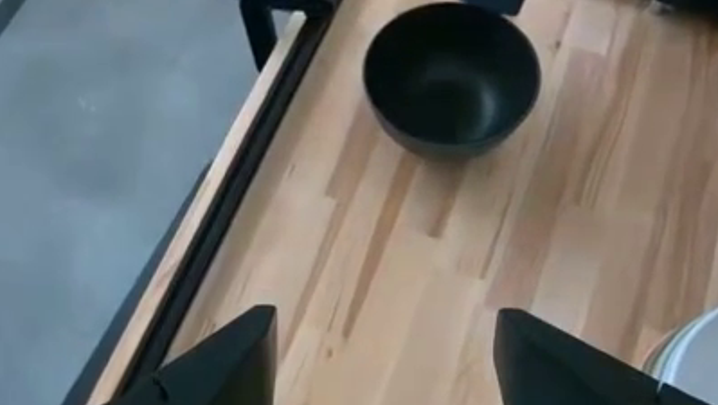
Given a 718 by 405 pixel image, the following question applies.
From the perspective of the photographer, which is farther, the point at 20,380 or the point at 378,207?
the point at 20,380

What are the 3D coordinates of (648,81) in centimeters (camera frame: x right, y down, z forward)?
(28.6, -11.9, 58.8)

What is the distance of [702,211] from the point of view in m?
0.527

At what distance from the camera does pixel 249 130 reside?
0.567 metres

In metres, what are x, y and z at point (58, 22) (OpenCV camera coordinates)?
(-0.931, -0.556, 1.802)

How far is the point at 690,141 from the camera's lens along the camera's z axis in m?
0.558

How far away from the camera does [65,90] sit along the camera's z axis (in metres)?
1.688

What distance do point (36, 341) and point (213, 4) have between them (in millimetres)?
1089

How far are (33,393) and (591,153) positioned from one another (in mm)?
1343

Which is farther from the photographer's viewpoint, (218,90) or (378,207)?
(218,90)

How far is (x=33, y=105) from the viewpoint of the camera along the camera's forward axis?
167.1cm

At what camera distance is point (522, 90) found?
1.707 ft

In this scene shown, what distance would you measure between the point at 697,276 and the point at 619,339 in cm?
9.1

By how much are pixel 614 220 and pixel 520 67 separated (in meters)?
0.160

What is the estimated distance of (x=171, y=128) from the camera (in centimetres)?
161.7

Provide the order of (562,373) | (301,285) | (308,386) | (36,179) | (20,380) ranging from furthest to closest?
(36,179) → (20,380) → (301,285) → (308,386) → (562,373)

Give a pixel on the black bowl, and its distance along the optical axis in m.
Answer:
[450, 78], 0.567 m

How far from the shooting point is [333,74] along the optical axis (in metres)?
0.609
